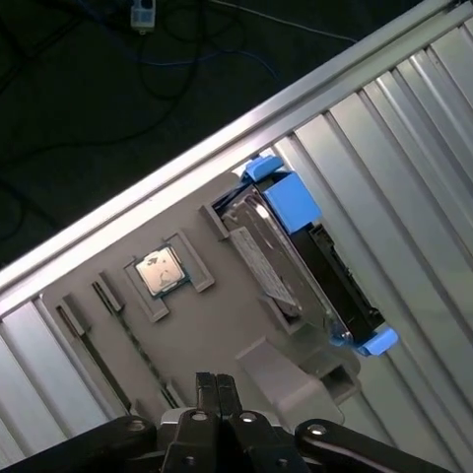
Question: depth from camera for the grey parts holder
Answer in inches. Number only.
Answer: 13.5

Question: gripper aperture needed for the square processor chip in inches? Number only.
Answer: 1.4

Question: The disk — depth in inches? Number only.
Answer: 7.9

